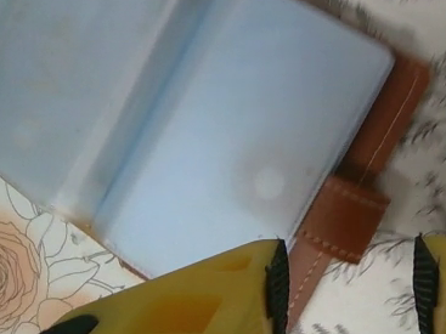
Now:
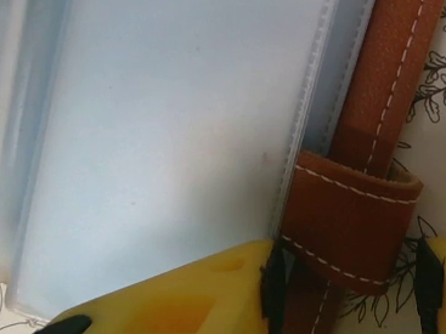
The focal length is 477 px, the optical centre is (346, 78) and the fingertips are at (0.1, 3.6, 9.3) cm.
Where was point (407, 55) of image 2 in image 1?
[397, 119]
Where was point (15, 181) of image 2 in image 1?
[113, 155]
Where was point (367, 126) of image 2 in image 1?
[364, 159]
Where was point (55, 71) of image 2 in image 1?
[167, 88]
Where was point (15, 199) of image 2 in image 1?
[109, 166]
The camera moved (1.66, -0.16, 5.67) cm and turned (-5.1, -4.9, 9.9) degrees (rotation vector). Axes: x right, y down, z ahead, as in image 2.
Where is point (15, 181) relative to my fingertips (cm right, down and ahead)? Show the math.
Match in image 1: (113, 155)
Lens distortion: small
Corrected for the turn = (113, 155) rotated by (5.1, 4.9, -9.9) degrees = (176, 144)
Parallax in x = 176 − 15 = 161 px
Pixels from centre = 176 − 346 = -170 px
Depth = (focal length × move right − pixels from centre × move ahead) ÷ parallax = (477 × 1.66 − (-170) × 5.67) ÷ 161 = (791.82 − (-963.9)) ÷ 161 = 1755.72 ÷ 161 = 10.9 cm
Right of the camera = (x − centre x) × depth ÷ focal length = (15 − 346) × 10.9 ÷ 477 = -7.6 cm
Down from the camera = (y − centre y) × depth ÷ focal length = (181 − 78) × 10.9 ÷ 477 = 2.4 cm
From the fingertips = (right, down, depth) − fingertips = (-7.6, 2.4, 10.9) − (0.1, 3.6, 9.3) = (-7.7, -1.2, 1.6) cm
Would the fingertips close on that exact spot? no
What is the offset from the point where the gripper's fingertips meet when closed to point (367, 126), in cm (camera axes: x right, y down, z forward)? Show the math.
Match in image 1: (364, 159)
Lens distortion: small
Corrected for the turn = (364, 159) rotated by (5.1, 4.9, -9.9) degrees = (415, 109)
Parallax in x = 415 − 367 = 48 px
Pixels from centre = 415 − 346 = 69 px
Depth = (focal length × move right − pixels from centre × move ahead) ÷ parallax = (477 × 1.66 − 69 × 5.67) ÷ 48 = (791.82 − 391.23) ÷ 48 = 400.59 ÷ 48 = 8.3 cm
Right of the camera = (x − centre x) × depth ÷ focal length = (367 − 346) × 8.3 ÷ 477 = 0.4 cm
Down from the camera = (y − centre y) × depth ÷ focal length = (126 − 78) × 8.3 ÷ 477 = 0.8 cm
From the fingertips = (right, down, depth) − fingertips = (0.4, 0.8, 8.3) − (0.1, 3.6, 9.3) = (0.3, -2.8, -1.0) cm
Would the fingertips close on that exact spot? no
